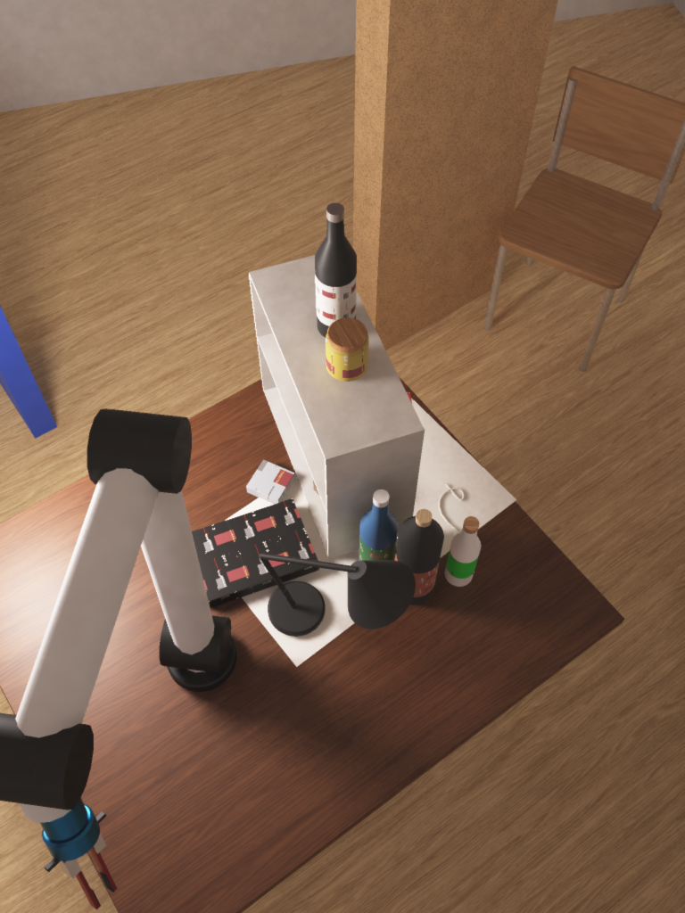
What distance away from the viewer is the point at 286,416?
2.170 meters

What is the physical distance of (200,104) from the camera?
409.6 centimetres

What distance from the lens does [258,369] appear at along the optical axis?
10.838 ft

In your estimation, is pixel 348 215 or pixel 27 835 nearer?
pixel 27 835

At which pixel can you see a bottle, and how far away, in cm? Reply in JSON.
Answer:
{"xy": [378, 530], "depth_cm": 177.7}

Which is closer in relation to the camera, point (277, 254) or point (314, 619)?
point (314, 619)

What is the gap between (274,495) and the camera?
6.666 feet

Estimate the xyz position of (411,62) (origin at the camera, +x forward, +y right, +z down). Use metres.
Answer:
(2.368, 0.179, -1.020)

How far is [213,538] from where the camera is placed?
196.7 cm

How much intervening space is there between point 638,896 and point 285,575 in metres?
1.346

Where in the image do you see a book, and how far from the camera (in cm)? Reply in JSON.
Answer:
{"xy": [242, 547], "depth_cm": 195.4}

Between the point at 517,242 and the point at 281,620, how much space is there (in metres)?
1.684

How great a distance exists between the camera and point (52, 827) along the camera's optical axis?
1.209m

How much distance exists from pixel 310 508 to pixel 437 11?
1297mm

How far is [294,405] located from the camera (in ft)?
6.372

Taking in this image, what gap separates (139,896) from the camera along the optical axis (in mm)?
1627

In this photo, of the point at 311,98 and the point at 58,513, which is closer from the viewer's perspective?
the point at 58,513

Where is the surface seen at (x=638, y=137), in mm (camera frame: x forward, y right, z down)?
(2925, 946, -1020)

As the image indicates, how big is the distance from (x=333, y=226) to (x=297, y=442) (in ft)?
2.239
